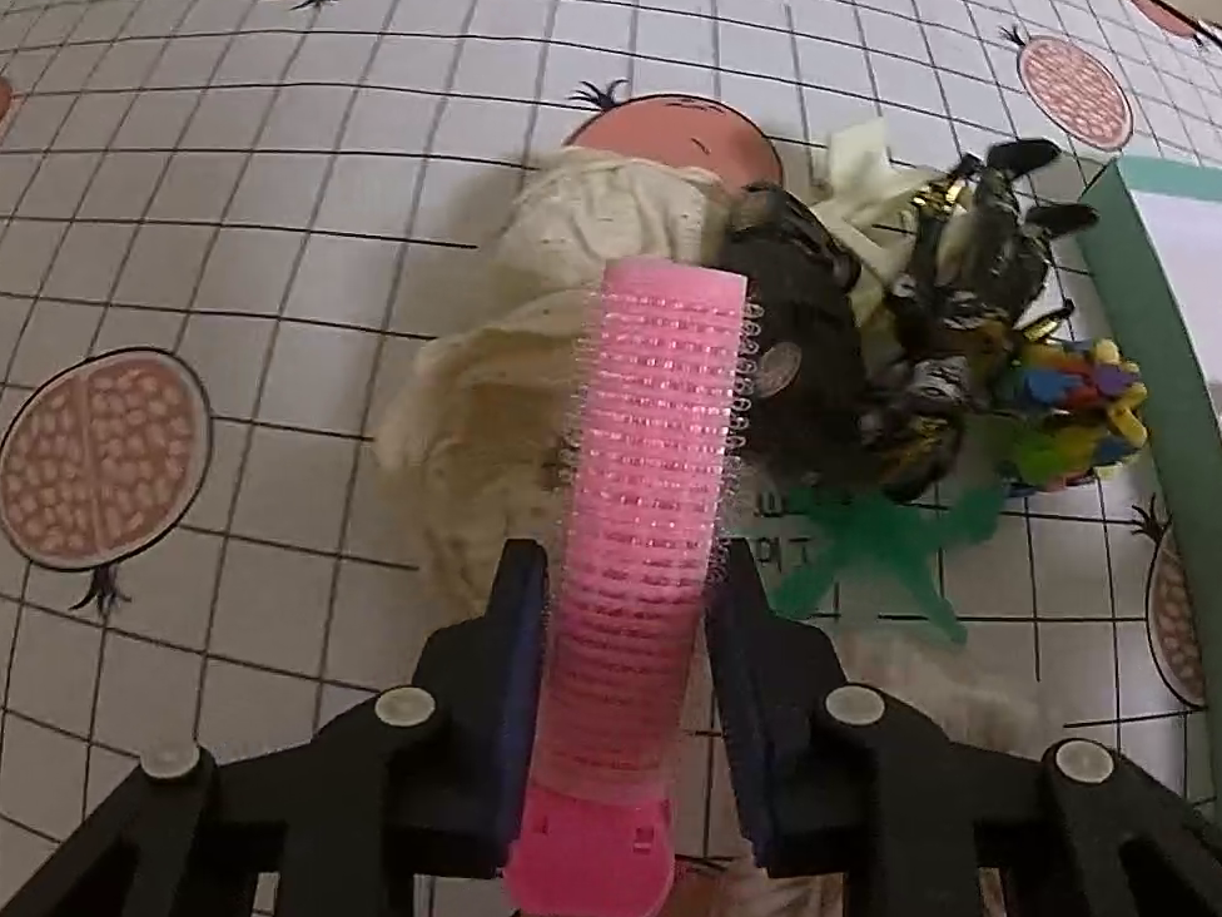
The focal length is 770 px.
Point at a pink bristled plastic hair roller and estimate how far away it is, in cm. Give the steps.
Position in the image: (631, 576)
Opposite edges: (552, 580), (703, 603)
Size in pixels = √((703 - 552)² + (603 - 580)²) = 153 px
Actual size ≈ 2.2 cm
Distance from the camera = focal length × actual size / size in pixels = 770 × 2.2 / 153 = 11.1 cm
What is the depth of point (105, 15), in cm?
24.1
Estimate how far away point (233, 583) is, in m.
0.158
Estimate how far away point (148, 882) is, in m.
0.048
